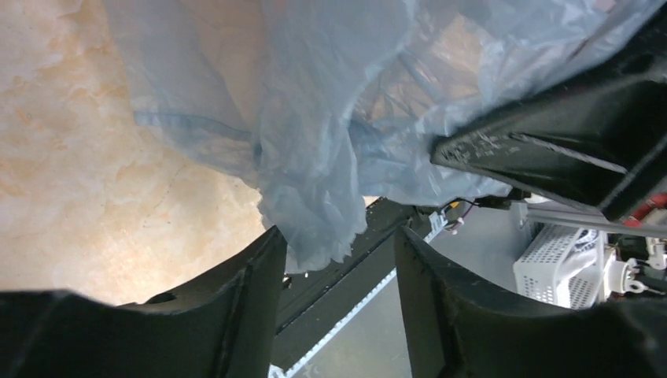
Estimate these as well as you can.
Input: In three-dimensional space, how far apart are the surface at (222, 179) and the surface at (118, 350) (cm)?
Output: That's roughly 32.7 cm.
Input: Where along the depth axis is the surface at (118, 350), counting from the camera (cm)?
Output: Around 4.4 cm.
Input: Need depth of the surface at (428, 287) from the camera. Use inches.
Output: The camera is 3.6 in from the surface at (428, 287).
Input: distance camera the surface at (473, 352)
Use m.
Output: 0.061 m.
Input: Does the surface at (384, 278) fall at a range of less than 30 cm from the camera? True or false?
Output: false
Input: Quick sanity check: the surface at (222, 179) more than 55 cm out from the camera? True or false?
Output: false
